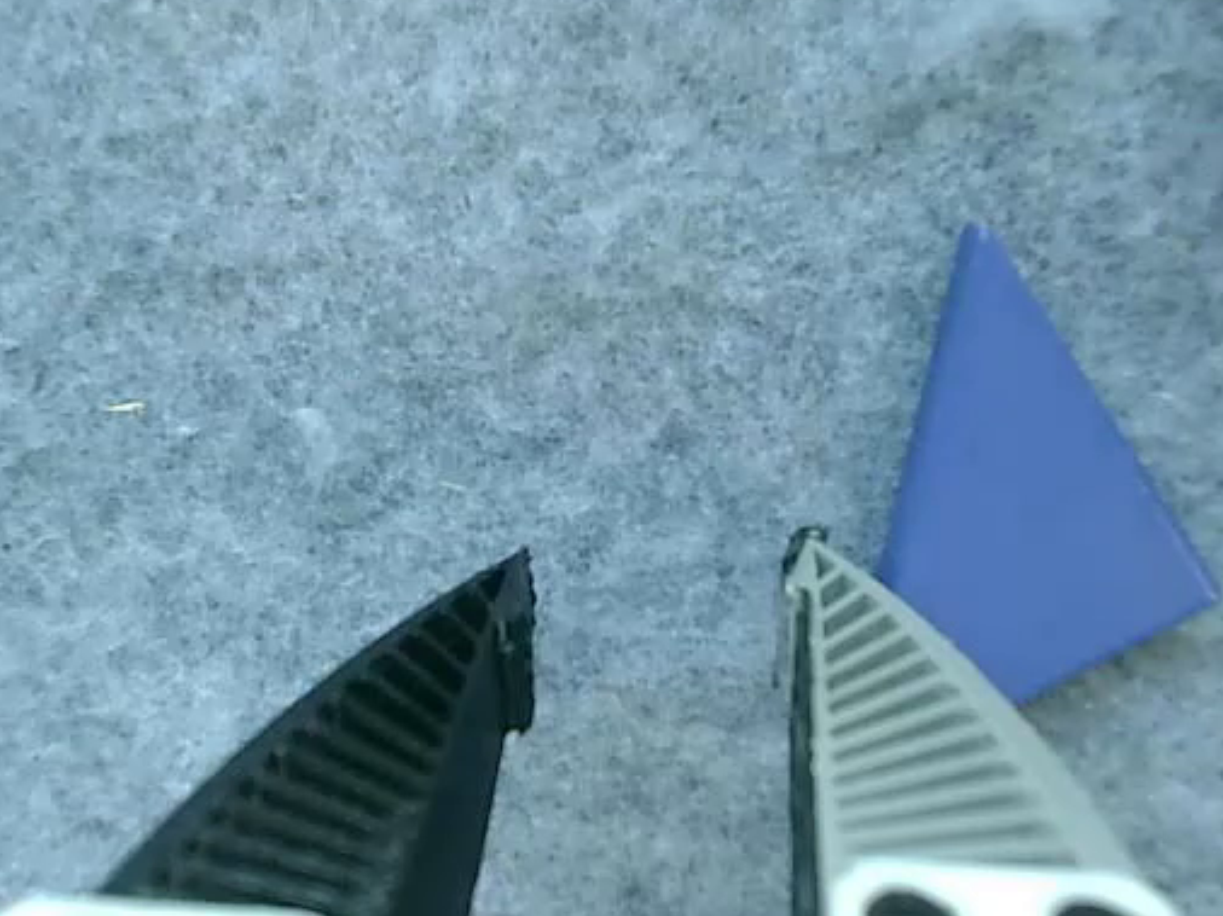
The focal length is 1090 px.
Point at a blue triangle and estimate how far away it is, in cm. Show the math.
Pixel: (1035, 542)
Edge pixels: (888, 541), (1104, 406)
Size in the image = sqrt((1104 - 888)^2 + (541 - 406)^2) = 255 px
Physical size: about 2.6 cm
Depth = focal length * physical size / size in the image = 1090 * 2.6 / 255 = 11.1 cm
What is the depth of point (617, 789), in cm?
14.0
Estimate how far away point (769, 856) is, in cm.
13.8
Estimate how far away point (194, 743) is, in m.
0.148
